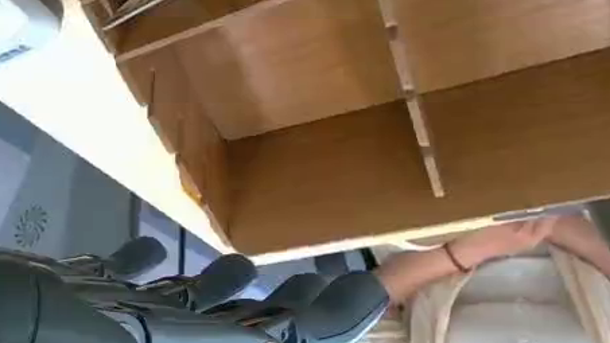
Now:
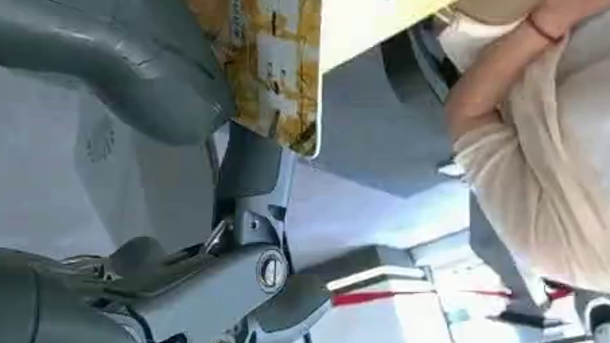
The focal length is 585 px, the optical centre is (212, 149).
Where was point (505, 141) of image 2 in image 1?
[398, 342]
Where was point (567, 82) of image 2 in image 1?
[461, 311]
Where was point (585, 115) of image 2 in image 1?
out of view
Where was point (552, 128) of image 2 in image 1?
out of view
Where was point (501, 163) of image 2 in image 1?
out of view
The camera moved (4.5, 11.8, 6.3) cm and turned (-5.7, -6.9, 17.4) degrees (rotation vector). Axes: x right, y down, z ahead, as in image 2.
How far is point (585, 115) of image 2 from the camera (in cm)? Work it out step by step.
Same point in image 1: out of view, so can't triangulate
Estimated depth ~ 78.7 cm
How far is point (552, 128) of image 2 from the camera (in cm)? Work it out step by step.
Same point in image 1: out of view, so can't triangulate
Estimated depth ~ 80.9 cm
